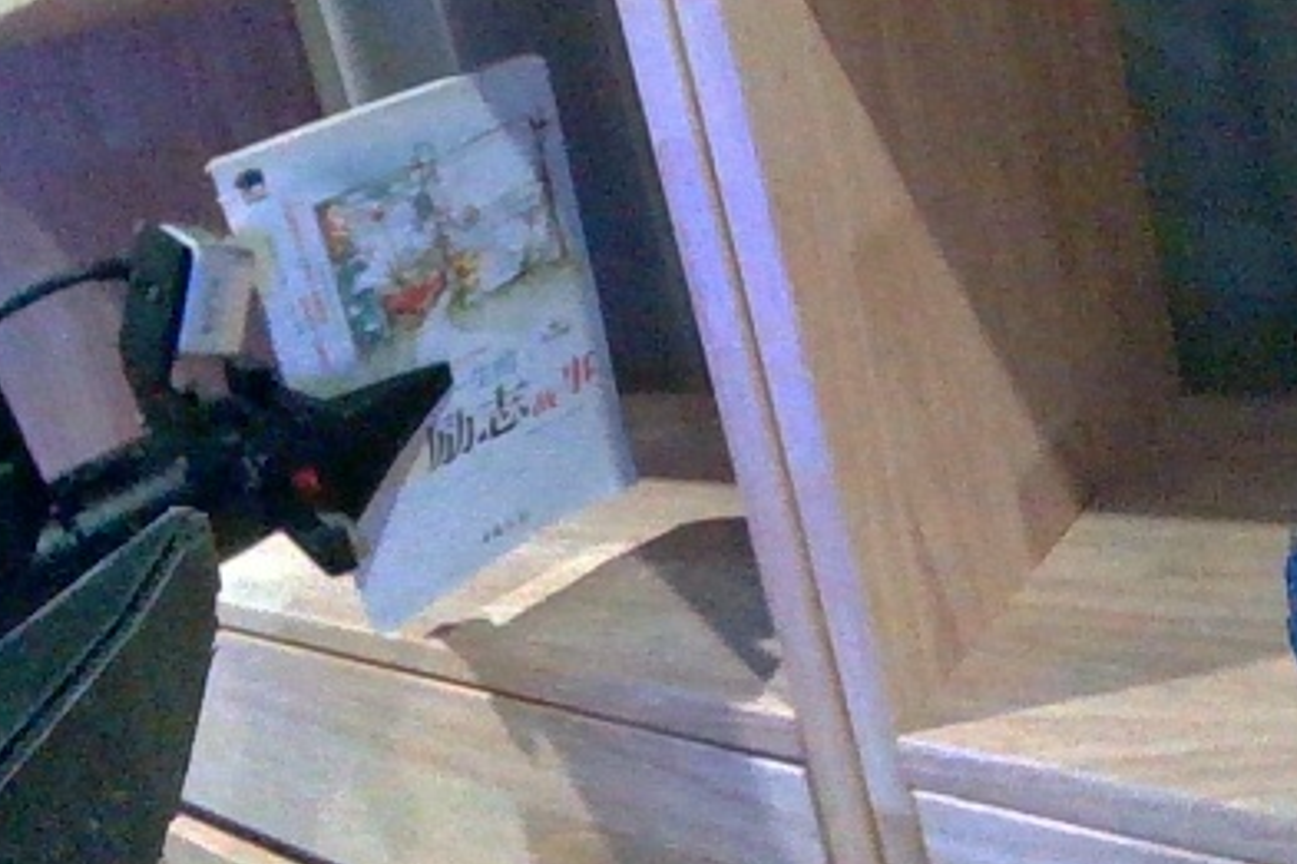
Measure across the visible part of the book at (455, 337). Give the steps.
Real span ≈ 18.1 cm
Opposite edges: (371, 105), (527, 534)
Apparent span = √((527 - 371)² + (534 - 105)²) = 456 px
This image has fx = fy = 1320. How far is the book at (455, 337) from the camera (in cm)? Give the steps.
Distance = focal length × real span / apparent span = 1320 × 18.1 / 456 = 52.4 cm
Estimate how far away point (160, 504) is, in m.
0.418
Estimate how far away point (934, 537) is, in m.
0.447
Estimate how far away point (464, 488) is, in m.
0.510
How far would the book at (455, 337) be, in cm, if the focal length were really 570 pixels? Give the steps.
Distance = focal length × real span / apparent span = 570 × 18.1 / 456 = 22.6 cm
